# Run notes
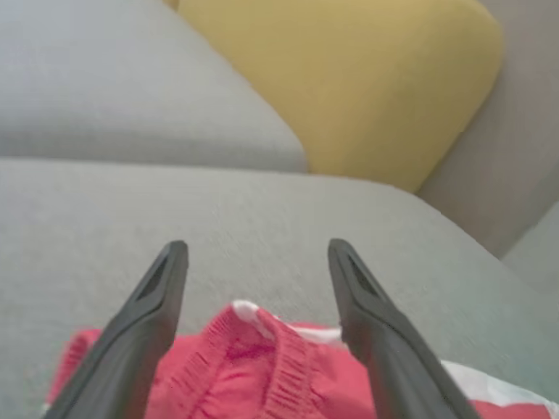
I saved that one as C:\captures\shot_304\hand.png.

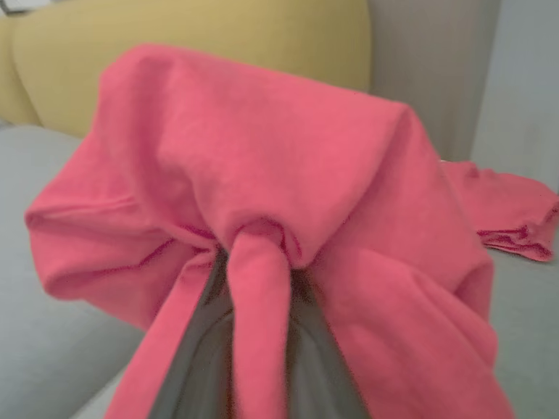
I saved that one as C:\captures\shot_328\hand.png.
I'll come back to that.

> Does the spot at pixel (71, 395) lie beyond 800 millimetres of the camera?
No.
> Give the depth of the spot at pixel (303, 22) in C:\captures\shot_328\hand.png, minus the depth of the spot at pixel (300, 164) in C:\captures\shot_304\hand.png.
-141 millimetres.
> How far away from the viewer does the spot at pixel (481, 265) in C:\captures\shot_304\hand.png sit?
483 millimetres.
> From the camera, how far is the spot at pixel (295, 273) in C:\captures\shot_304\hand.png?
292 millimetres.
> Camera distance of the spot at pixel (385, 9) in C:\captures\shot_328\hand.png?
725 millimetres.
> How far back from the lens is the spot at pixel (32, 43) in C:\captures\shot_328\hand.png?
1049 millimetres.
